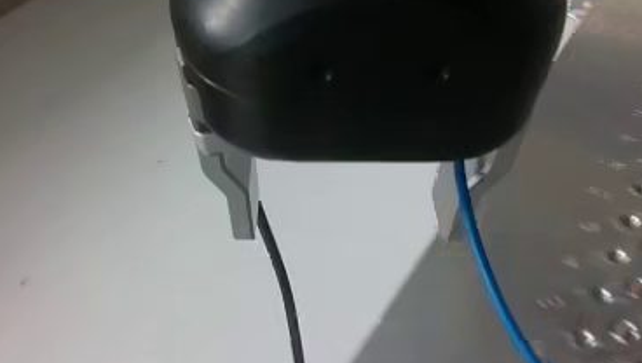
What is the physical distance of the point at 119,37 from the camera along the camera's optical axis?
396mm

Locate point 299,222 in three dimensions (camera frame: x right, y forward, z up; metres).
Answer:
(-0.010, 0.239, -0.019)

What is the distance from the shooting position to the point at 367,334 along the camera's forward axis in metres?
0.193

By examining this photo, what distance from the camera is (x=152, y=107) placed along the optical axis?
0.325 meters

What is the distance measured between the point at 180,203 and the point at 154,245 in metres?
0.027

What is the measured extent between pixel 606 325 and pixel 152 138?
0.240 m

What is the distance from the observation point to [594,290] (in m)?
0.194

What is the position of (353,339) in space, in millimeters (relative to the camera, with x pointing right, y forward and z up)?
(12, 193, -58)

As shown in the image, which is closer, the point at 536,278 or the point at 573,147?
the point at 536,278

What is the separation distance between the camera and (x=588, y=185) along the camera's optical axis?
22.9 cm

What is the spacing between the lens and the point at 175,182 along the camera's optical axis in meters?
0.272

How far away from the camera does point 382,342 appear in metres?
0.188

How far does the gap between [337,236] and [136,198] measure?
0.109 m

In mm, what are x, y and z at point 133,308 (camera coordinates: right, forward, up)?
(-79, 219, -53)

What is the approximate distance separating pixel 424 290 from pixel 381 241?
3.2 cm

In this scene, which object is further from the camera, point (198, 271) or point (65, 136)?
point (65, 136)

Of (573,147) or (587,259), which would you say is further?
(573,147)

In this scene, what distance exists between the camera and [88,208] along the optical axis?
0.268 metres

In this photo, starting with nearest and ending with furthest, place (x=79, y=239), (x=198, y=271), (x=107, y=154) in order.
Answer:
(x=198, y=271) < (x=79, y=239) < (x=107, y=154)

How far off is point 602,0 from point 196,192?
27.0 centimetres

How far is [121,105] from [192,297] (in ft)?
0.534

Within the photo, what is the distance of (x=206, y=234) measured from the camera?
24.3 cm

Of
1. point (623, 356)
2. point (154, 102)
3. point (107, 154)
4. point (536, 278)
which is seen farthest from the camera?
point (154, 102)
